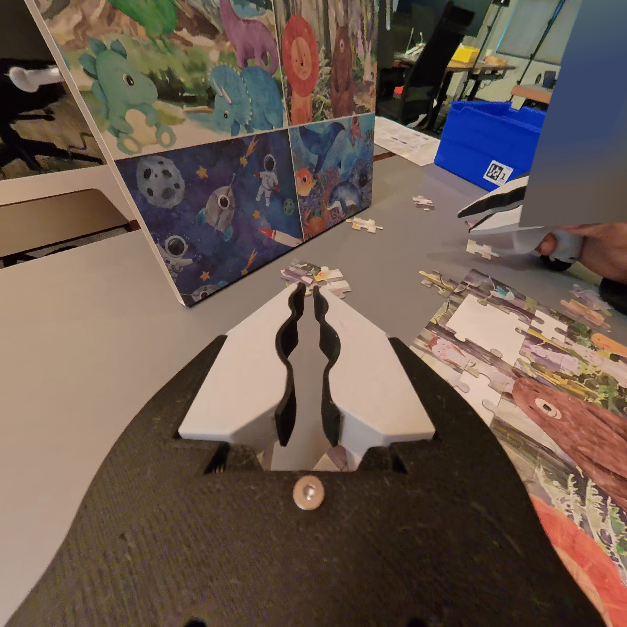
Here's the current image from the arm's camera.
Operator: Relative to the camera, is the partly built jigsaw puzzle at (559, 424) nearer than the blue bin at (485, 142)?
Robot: yes
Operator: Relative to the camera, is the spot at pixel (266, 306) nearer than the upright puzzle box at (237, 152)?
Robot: yes
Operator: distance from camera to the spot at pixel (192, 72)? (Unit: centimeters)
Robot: 17.2 cm
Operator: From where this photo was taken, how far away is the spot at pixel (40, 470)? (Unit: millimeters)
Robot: 141 mm
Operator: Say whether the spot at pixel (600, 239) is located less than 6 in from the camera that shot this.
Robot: no
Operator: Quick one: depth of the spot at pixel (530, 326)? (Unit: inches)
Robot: 10.3 in
